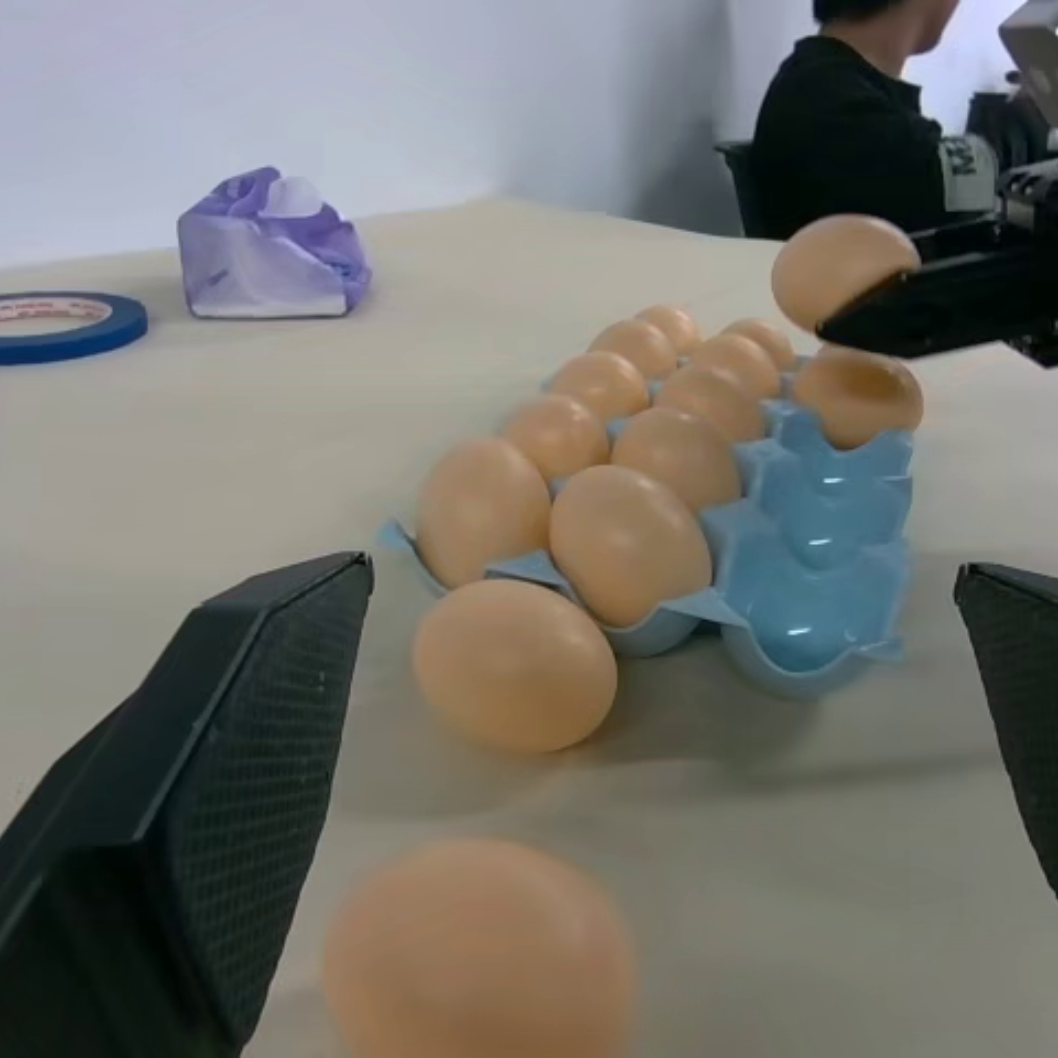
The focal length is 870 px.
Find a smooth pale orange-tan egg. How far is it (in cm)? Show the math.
Location: (481, 948)
Edge pixels: (325, 948), (631, 948)
Span in pixels = 631 - 325 = 306 px
Real span ≈ 4.8 cm
Distance from the camera = focal length · real span / span in pixels = 870 · 4.8 / 306 = 13.6 cm
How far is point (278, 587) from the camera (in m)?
0.082
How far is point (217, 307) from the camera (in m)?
0.513
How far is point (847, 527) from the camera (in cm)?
26.8
